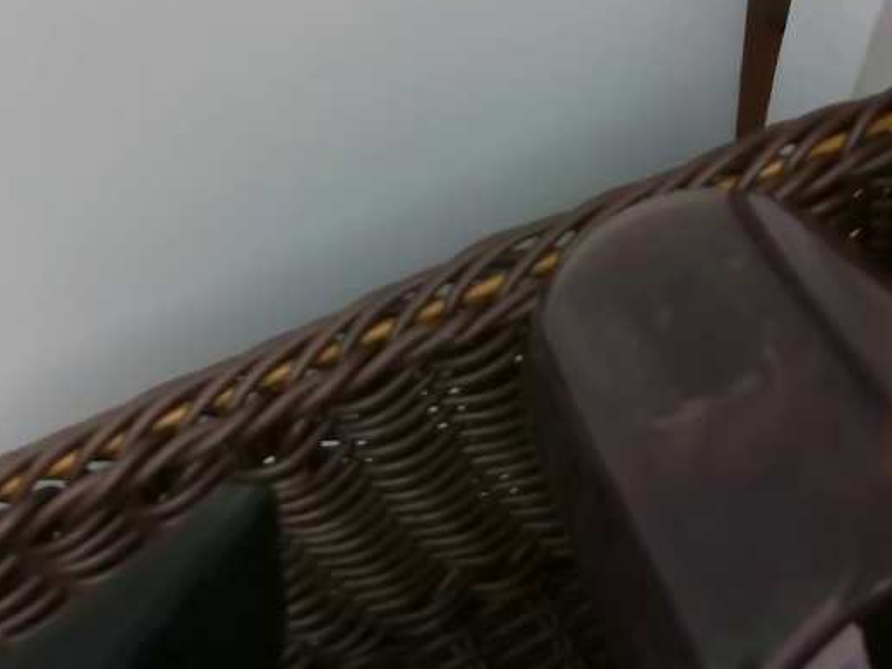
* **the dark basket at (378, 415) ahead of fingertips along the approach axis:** 0.060 metres
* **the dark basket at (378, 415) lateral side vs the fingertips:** left
